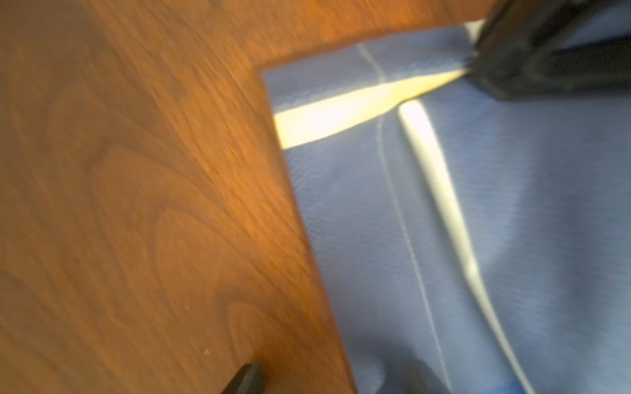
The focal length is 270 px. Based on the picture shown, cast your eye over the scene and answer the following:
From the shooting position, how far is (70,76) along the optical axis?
0.102 metres

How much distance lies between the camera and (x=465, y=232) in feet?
0.273

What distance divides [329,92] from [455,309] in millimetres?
80

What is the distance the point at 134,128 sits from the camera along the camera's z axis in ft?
0.330

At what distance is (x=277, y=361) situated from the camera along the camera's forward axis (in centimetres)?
9.8

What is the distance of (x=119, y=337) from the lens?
102 millimetres

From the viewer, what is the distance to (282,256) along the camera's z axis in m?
0.097

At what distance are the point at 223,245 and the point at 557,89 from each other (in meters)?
0.113

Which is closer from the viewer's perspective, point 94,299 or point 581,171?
point 581,171

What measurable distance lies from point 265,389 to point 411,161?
0.093m

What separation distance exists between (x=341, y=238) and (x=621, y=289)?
0.082m

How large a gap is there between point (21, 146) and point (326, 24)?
0.112 metres

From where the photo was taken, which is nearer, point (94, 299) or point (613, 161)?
point (613, 161)

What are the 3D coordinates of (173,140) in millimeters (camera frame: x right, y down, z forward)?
(-49, -18, 100)

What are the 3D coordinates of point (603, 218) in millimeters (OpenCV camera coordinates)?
(82, 6, 70)

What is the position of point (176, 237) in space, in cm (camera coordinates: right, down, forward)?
(-4.9, 1.4, 10.0)

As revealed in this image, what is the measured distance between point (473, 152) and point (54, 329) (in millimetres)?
156

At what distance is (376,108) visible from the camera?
8.8 centimetres

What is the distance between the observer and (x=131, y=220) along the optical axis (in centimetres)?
10.1

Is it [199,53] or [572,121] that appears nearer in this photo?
[572,121]

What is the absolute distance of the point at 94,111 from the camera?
102 mm
